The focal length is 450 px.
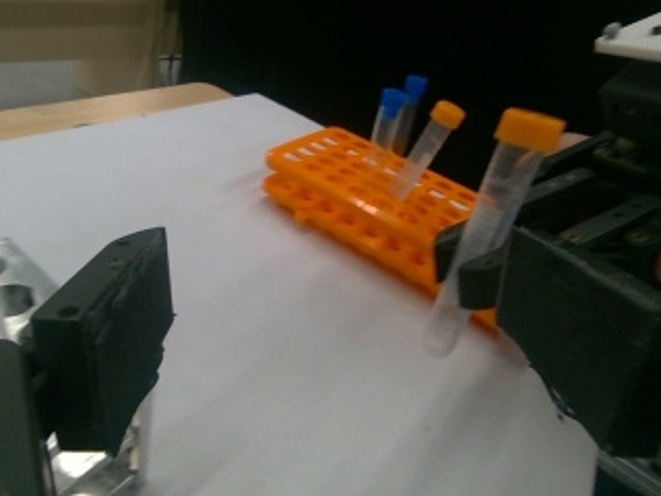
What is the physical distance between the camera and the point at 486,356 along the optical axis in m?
0.324

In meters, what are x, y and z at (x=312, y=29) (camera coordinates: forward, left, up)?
(1.250, 0.051, 0.612)

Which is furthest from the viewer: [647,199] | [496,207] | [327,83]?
[327,83]

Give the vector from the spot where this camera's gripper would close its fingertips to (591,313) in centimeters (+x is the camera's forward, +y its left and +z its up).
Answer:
(-3.5, -4.3, -0.4)

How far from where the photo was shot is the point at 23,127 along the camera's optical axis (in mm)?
427

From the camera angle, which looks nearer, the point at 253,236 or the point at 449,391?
the point at 449,391

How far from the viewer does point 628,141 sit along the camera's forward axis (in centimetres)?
22.2

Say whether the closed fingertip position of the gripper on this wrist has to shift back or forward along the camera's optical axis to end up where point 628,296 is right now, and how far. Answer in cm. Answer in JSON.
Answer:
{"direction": "back", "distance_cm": 4.2}

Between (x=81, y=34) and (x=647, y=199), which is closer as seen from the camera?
(x=647, y=199)

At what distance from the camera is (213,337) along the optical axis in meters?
0.265

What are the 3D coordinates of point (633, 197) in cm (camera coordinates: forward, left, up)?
(20.5, -13.0, 2.2)

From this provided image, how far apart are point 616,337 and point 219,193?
35.8cm

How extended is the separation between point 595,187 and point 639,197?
21 millimetres

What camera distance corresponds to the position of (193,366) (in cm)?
24.5

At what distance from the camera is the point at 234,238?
0.350 m

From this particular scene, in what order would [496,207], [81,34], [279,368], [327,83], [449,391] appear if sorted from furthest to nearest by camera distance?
[81,34], [327,83], [449,391], [279,368], [496,207]

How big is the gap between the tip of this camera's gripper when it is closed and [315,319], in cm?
19.6

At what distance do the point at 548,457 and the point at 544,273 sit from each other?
230mm

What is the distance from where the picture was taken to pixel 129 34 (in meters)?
1.579

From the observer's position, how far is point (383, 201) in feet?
1.202

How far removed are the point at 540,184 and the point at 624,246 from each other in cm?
5.3

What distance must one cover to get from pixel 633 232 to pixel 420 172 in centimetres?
18.5

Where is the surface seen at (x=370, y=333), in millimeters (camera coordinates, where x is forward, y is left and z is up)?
(310, -27, -58)

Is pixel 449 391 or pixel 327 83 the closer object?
pixel 449 391

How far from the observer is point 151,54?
5.445 ft

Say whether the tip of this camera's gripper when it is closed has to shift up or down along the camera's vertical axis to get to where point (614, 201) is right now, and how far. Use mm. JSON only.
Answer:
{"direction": "up", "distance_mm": 28}

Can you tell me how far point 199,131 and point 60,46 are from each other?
1317 mm
